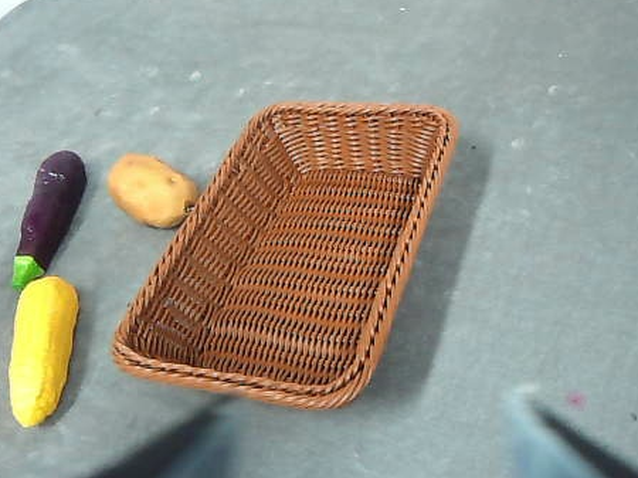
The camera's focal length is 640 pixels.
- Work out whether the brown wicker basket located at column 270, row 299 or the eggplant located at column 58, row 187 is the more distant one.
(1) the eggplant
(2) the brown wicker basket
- (1)
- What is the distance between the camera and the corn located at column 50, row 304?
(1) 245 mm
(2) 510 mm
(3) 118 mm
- (2)
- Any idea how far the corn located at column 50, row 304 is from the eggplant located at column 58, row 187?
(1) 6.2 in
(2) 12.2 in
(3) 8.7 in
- (1)
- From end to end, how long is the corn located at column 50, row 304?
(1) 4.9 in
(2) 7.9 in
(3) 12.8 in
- (1)
